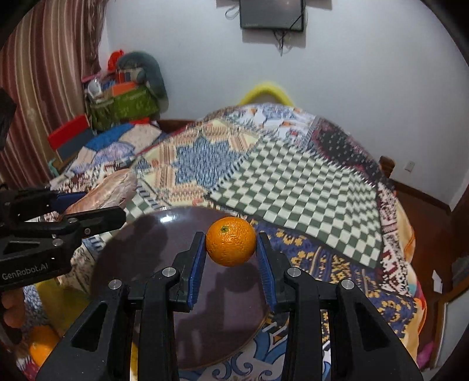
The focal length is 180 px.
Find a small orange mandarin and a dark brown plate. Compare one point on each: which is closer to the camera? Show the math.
Small orange mandarin: pixel (230, 240), depth ≈ 10.5 cm
Dark brown plate: pixel (230, 310), depth ≈ 13.8 cm
Comparison: 10.5 < 13.8
Answer: small orange mandarin
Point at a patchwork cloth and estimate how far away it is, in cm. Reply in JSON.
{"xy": [290, 188], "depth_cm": 26.8}
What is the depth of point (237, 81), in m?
1.098
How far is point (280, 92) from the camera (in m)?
1.045
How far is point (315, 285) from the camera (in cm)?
6.5
